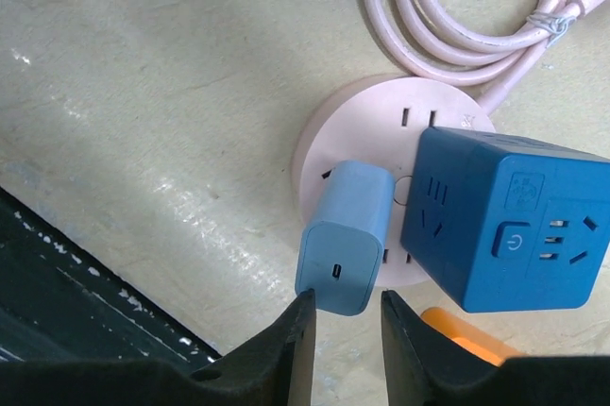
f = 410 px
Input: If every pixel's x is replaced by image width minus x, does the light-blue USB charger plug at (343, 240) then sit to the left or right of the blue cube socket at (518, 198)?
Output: Right
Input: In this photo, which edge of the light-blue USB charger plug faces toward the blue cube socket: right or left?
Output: Right
